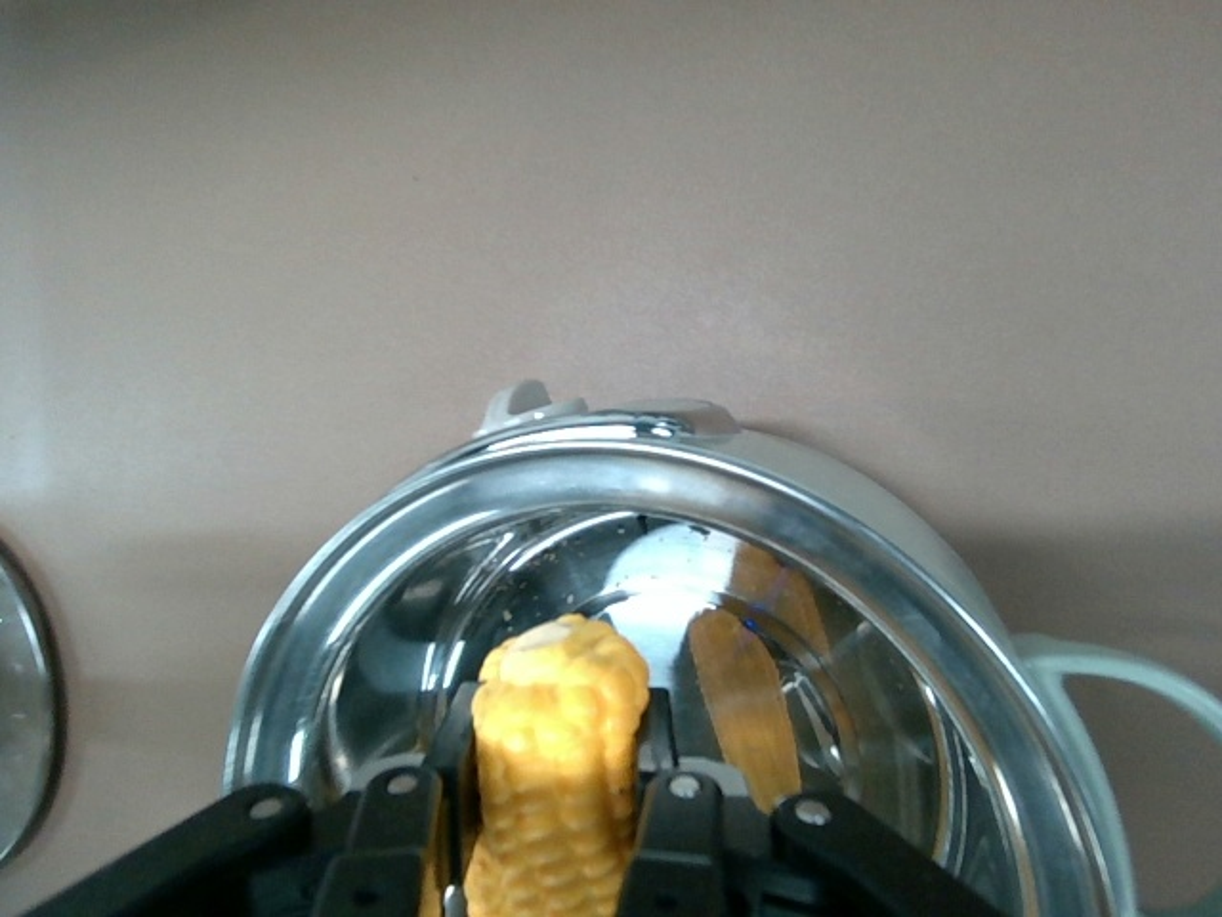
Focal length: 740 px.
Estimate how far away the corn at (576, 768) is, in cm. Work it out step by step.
Physical span ≈ 2.9 cm
Endpoints: (475, 763), (635, 771)
Span in pixels = √((635 - 475)² + (771 - 763)²) = 160 px
Depth = focal length · physical span / span in pixels = 740 · 2.9 / 160 = 13.4 cm
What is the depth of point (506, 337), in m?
0.34
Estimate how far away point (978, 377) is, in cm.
27.7
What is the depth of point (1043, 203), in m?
0.27
